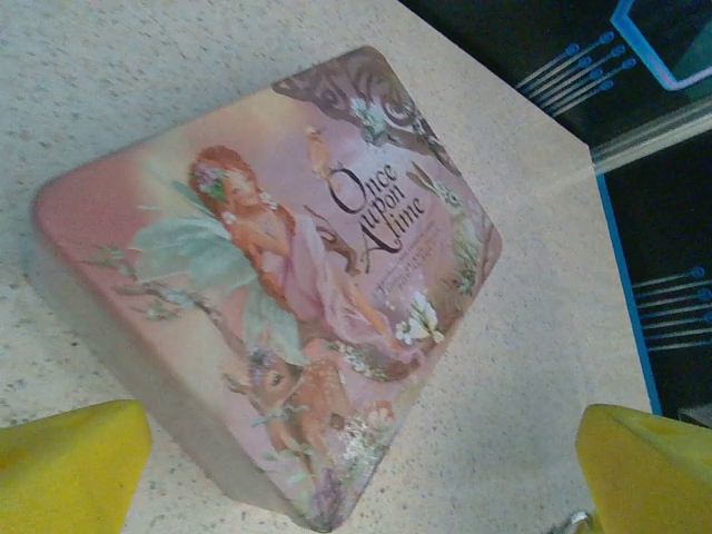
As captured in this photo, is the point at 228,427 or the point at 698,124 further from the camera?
the point at 698,124

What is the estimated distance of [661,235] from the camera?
0.736 metres

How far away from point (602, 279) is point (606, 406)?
661mm

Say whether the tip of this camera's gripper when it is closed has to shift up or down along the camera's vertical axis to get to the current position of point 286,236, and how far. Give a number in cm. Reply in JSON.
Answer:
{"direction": "up", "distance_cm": 4.9}

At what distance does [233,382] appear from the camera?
0.171 meters

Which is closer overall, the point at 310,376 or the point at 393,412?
the point at 310,376

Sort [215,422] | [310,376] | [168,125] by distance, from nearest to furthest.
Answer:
[215,422], [310,376], [168,125]

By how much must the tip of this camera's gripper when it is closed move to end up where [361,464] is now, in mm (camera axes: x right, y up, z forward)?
(1, -57, 105)

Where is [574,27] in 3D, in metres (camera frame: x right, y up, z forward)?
(0.292, 0.319, 0.571)

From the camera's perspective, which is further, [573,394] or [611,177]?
[611,177]

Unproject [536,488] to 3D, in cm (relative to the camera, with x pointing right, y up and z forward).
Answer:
(17.5, -21.5, 41.4)

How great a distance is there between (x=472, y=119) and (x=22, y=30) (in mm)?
449

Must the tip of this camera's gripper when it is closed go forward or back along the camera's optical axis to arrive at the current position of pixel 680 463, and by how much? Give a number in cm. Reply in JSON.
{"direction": "back", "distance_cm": 2.8}

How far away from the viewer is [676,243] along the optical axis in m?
0.716

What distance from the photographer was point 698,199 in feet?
2.313

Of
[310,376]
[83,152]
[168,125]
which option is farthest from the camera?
[168,125]

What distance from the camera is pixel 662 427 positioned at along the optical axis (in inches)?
3.04

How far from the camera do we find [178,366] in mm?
162

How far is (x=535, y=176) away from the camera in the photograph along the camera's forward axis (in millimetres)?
611

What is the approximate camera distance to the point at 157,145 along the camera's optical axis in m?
0.181

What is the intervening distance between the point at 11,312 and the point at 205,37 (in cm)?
22.9

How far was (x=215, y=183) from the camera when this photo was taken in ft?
0.633

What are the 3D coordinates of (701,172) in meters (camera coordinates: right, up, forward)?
(0.571, 0.154, 0.708)

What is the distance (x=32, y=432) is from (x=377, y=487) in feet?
0.886

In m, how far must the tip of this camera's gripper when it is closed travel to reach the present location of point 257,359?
0.097

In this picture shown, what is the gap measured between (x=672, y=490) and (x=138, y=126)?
0.976ft

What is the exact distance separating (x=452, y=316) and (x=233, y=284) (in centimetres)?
14.3
